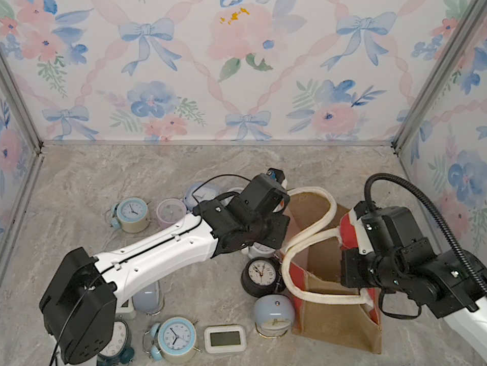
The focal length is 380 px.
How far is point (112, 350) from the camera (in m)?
0.800
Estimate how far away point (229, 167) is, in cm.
117.6
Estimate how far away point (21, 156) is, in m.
1.207
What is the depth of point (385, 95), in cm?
113.2
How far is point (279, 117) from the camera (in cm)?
120.5
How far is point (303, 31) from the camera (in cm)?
98.4
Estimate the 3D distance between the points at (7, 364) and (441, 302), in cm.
82.9
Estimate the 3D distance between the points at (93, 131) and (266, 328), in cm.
79.9
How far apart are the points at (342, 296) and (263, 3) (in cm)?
69.8
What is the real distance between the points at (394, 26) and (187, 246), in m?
0.834
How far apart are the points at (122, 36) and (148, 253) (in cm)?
68.8
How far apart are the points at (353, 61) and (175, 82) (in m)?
0.497
